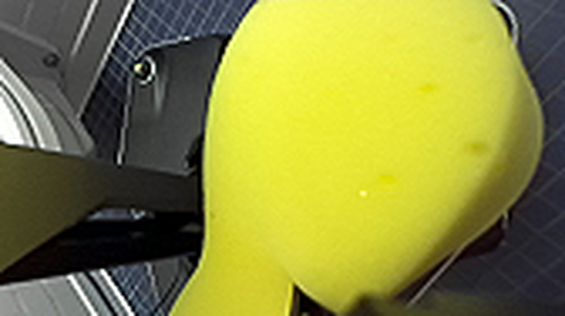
Q1. So how far away from us is the surface at (112, 25) in this picture? In millimeters, please. No need to be exact.
A1. approx. 1040 mm

Q2. Depth of the surface at (25, 42) from the viewer? In millimeters, please. No need to be exact.
A2. approx. 859 mm

Q3. Is the separation between the surface at (142, 109) and the camera under 1000 mm? (yes/no)
A3. yes

Q4. Range to the surface at (112, 28)? In millimeters, please. No need to be exact.
A4. approx. 1049 mm

Q5. How far into the scene is the surface at (139, 300), counting from the camera? In millimeters, please. No need to be exact.
A5. approx. 1014 mm

Q6. Estimate how far from the lens the surface at (72, 79) is. In millimeters, please. No need to be exact.
A6. approx. 1053 mm

Q7. distance from the surface at (142, 109) to the surface at (112, 25)? In millimeters, please. No need to be exact.
A7. approx. 656 mm

Q8. Compute the norm of the vector from the surface at (139, 300) to the surface at (25, 42). In millimeters, please. No need to be exact.
A8. approx. 893 mm

